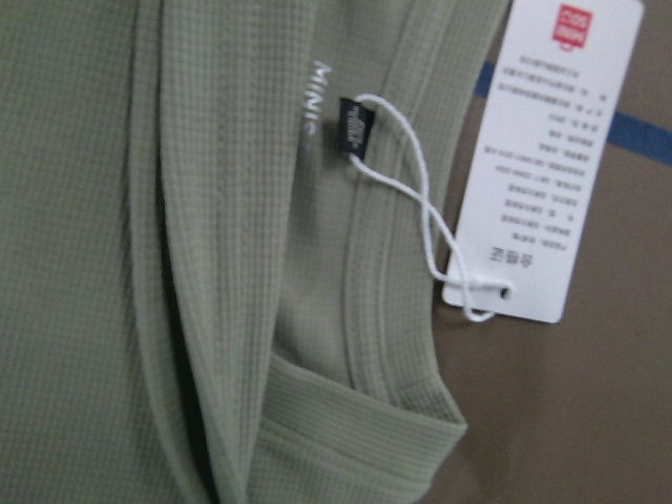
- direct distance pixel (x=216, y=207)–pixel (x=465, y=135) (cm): 8
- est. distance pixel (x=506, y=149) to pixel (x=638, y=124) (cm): 5
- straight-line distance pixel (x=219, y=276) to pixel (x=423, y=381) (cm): 7
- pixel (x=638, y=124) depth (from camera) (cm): 16
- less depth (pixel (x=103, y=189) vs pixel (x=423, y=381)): pixel (x=103, y=189)
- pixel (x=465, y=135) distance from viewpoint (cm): 16
